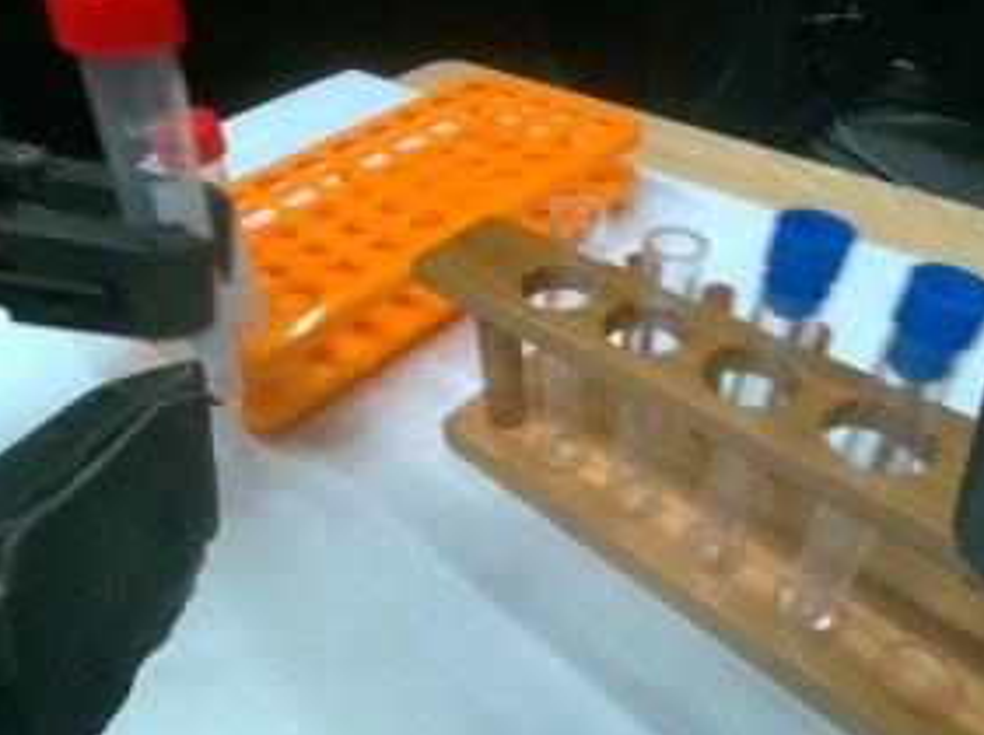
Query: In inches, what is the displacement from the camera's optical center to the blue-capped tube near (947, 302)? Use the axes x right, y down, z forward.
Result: (3.1, -0.3, 5.4)
